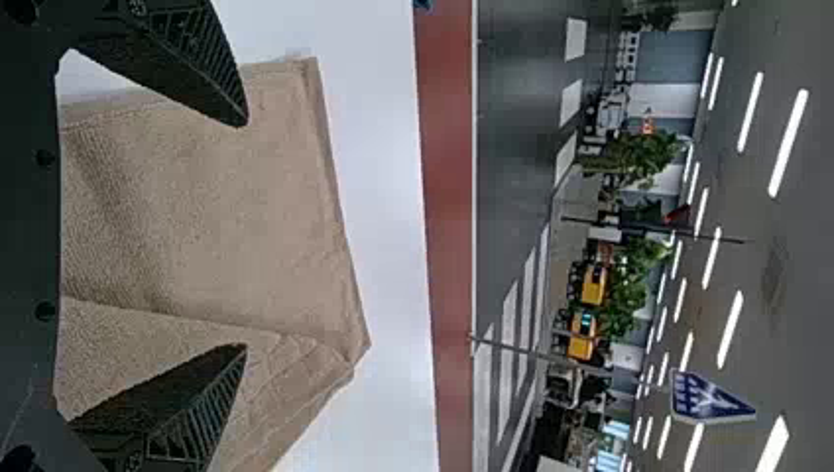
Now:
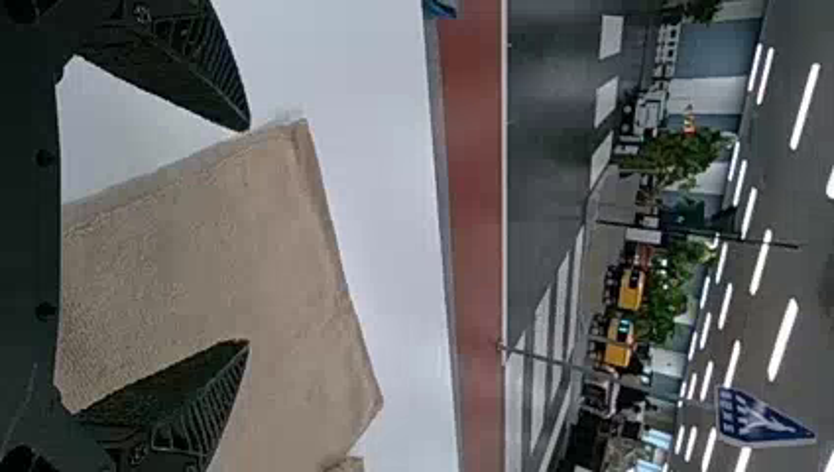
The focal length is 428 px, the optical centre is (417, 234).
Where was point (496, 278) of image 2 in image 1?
[466, 269]
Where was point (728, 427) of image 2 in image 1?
[681, 406]
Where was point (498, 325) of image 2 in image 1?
[468, 319]
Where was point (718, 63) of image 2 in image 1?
[674, 70]
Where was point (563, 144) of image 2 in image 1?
[530, 141]
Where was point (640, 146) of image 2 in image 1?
[602, 147]
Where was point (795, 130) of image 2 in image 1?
[742, 134]
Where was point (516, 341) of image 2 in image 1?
[484, 331]
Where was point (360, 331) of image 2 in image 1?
[353, 268]
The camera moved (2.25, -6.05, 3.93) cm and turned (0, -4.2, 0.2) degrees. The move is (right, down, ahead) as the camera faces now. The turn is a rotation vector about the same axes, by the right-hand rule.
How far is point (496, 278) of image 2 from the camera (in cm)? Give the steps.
Same point in image 1: (466, 269)
Lens distortion: small
Corrected for the turn = (466, 269) rotated by (0, 4.2, -0.2) degrees = (498, 269)
Disparity in y = 269 - 278 = -9 px, too small to triangulate
Depth ~ 339.1 cm
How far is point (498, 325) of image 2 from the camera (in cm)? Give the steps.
Same point in image 1: (468, 319)
Lens distortion: small
Corrected for the turn = (468, 319) rotated by (0, 4.2, -0.2) degrees = (500, 320)
Disparity in y = 320 - 325 = -5 px, too small to triangulate
Depth ~ 357.8 cm
